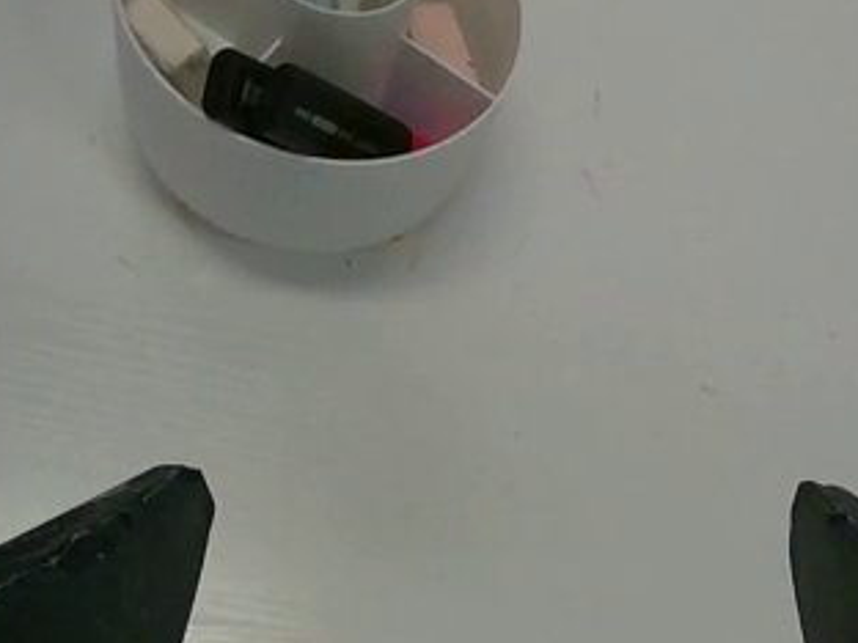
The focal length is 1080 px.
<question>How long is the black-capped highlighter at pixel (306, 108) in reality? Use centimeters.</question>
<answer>7.5 cm</answer>
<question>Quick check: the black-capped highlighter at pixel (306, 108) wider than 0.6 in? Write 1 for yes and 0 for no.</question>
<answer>1</answer>
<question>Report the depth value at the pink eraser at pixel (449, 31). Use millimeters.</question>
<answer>428 mm</answer>
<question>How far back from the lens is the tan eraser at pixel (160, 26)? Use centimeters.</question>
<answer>37.5 cm</answer>
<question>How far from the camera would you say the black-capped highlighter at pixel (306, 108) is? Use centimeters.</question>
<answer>35.4 cm</answer>
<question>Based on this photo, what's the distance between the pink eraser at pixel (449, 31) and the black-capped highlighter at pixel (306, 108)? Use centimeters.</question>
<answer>9.8 cm</answer>
